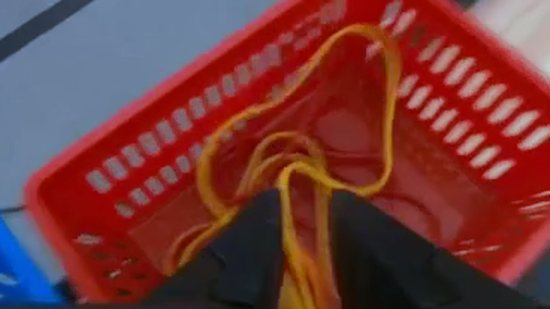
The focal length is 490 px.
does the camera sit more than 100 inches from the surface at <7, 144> No
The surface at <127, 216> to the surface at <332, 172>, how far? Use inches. In the real scene, the surface at <127, 216> and the surface at <332, 172> are separated by 3.3 inches, point to point.
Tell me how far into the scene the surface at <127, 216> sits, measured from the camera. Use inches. From the lens, the surface at <127, 216> is about 7.2 inches away.
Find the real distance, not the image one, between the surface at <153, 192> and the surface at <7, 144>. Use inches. Going straight from the surface at <153, 192> to the surface at <7, 144> covers 50.4 inches.
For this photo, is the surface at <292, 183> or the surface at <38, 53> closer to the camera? Of the surface at <292, 183> and the surface at <38, 53>, the shallower in depth is the surface at <292, 183>.
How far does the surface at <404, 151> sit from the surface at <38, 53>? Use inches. Straight-line distance, the surface at <38, 53> to the surface at <404, 151>: 56.3 inches.
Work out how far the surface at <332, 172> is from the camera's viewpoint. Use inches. Measured from the camera, the surface at <332, 172> is 7.9 inches away.
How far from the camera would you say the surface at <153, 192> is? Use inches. The depth of the surface at <153, 192> is 7.3 inches.
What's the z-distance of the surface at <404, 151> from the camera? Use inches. The z-distance from the camera to the surface at <404, 151> is 8.1 inches.
